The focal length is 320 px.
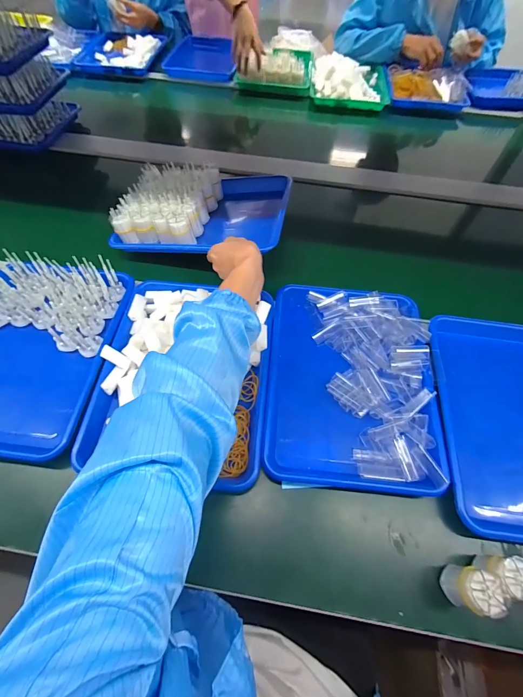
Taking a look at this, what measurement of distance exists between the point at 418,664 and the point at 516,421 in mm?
499

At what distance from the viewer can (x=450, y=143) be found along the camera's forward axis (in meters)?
1.225

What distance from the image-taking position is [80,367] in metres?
0.501

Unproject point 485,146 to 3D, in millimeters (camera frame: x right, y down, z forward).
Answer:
(836, -753, 1181)

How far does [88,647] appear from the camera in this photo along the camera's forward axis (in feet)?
0.520

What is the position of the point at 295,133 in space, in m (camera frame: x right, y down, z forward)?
(0.124, -0.787, 1.159)

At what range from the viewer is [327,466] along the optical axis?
1.440 ft

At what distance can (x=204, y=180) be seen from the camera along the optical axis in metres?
0.641

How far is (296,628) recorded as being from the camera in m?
0.460

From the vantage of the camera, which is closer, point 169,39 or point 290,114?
point 290,114

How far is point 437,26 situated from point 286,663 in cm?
186.1

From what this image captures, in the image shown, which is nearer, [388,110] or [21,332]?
[21,332]

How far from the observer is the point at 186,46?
127.6 centimetres

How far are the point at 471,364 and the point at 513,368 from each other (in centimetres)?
6.2

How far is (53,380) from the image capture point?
0.498 meters

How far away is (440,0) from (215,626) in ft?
6.065

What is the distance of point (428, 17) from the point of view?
1.105m

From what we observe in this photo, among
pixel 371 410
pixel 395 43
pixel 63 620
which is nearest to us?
pixel 63 620

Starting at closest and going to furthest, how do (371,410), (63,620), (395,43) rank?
(63,620)
(371,410)
(395,43)

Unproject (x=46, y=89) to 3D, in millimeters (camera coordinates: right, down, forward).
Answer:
(-557, -670, 820)

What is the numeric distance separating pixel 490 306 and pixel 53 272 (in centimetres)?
119.2

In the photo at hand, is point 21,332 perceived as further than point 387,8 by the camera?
No

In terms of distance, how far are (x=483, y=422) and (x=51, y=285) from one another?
76.9 centimetres
